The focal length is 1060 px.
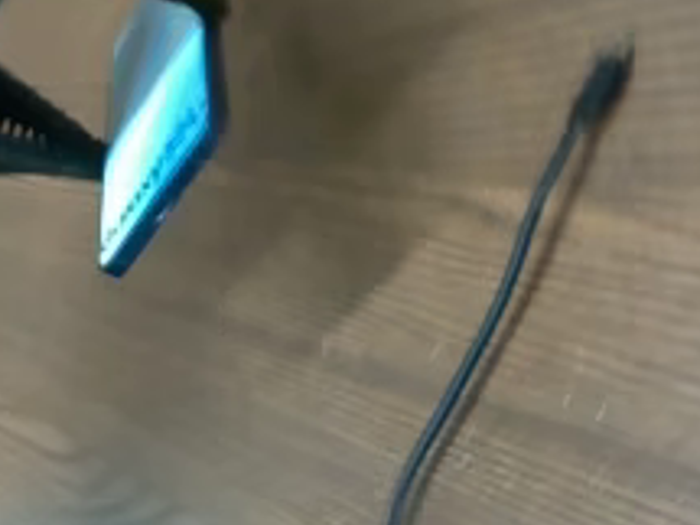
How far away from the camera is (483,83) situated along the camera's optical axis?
1.328ft

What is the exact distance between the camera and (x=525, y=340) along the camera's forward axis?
364 mm

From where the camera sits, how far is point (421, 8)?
1.437 feet

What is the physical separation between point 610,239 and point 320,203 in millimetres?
144

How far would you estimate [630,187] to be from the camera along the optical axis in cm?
34.9

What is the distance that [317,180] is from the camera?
46.2 centimetres

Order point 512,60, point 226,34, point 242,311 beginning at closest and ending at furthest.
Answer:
1. point 512,60
2. point 242,311
3. point 226,34

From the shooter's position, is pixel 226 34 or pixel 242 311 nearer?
pixel 242 311

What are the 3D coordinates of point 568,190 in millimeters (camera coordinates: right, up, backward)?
(71, 24, -365)

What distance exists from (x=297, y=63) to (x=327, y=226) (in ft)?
0.291

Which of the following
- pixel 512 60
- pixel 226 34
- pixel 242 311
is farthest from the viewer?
pixel 226 34

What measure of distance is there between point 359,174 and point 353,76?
0.046 metres

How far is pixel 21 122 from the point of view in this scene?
39.2 cm

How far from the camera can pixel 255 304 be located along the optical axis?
18.60 inches

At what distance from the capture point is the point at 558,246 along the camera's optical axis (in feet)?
1.193

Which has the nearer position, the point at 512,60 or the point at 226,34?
the point at 512,60

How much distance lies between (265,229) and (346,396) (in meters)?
0.099

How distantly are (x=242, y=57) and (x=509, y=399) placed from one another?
245 millimetres

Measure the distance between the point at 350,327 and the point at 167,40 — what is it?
0.134 metres

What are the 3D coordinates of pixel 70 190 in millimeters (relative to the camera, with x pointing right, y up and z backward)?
(-172, 44, -630)

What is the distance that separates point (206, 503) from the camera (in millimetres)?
467

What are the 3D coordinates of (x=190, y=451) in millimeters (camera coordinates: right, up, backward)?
(-74, -87, -482)
